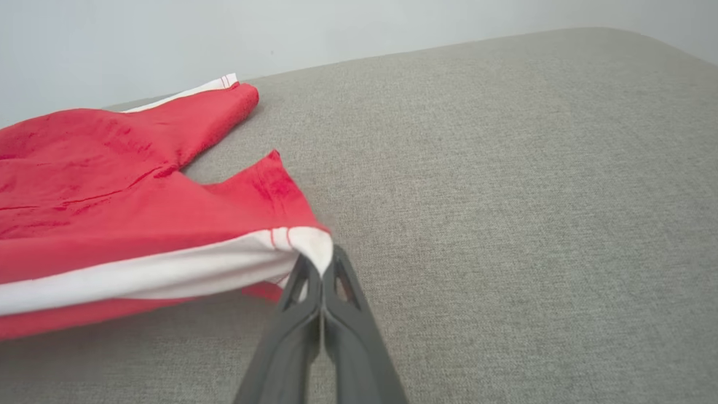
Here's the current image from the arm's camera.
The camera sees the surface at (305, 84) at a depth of 39.1 centimetres.
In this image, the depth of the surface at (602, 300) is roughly 15.8 centimetres.
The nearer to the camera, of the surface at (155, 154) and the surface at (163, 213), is the surface at (163, 213).
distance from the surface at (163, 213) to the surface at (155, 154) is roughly 9.1 centimetres
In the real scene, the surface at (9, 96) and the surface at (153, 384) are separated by 84.6 centimetres, point to point.
